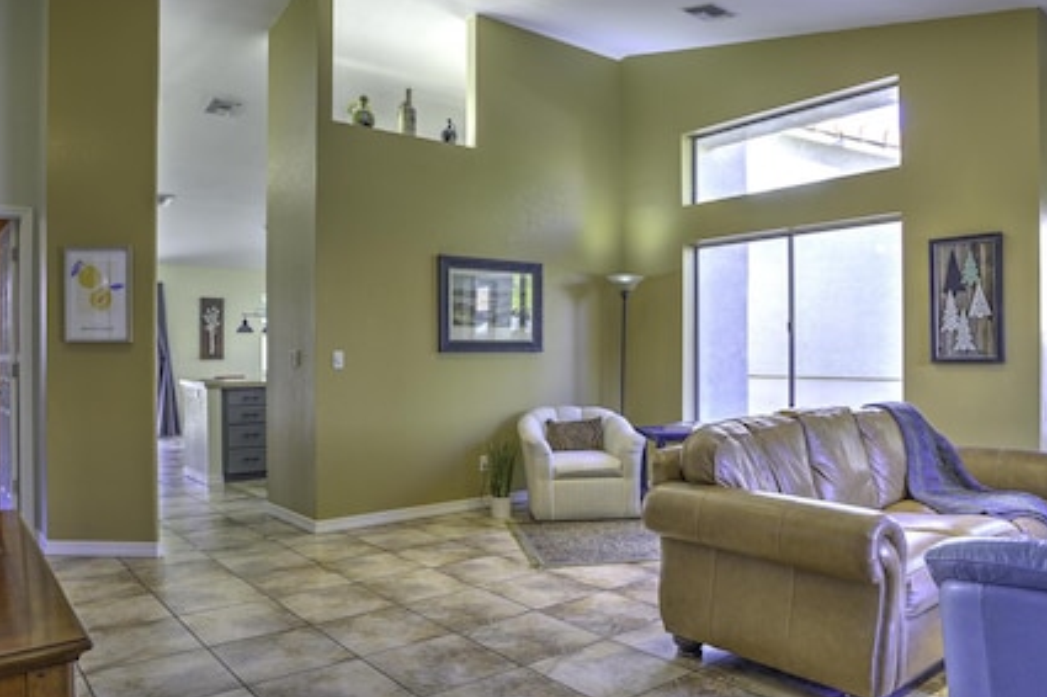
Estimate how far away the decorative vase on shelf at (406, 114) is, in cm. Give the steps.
Edges: (407, 87), (407, 136)
True size ≈ 36.8 cm
Apparent size = 136 − 87 = 49 px
Focal length ≈ 790 px
Distance from the camera = focal length × true size / apparent size = 790 × 36.8 / 49 = 593.3 cm
